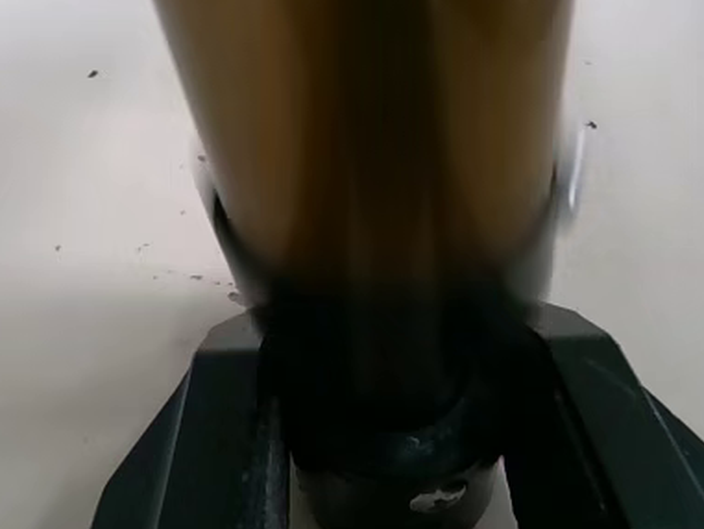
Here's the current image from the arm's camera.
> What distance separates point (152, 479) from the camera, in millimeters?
Point (152, 479) has a depth from the camera of 64 mm.
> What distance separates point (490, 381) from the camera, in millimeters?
Point (490, 381) has a depth from the camera of 78 mm.
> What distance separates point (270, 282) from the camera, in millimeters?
Point (270, 282) has a depth from the camera of 69 mm.
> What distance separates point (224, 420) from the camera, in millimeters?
Point (224, 420) has a depth from the camera of 66 mm.
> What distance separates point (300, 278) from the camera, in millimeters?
Point (300, 278) has a depth from the camera of 65 mm.
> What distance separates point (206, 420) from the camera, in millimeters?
Point (206, 420) has a depth from the camera of 66 mm.
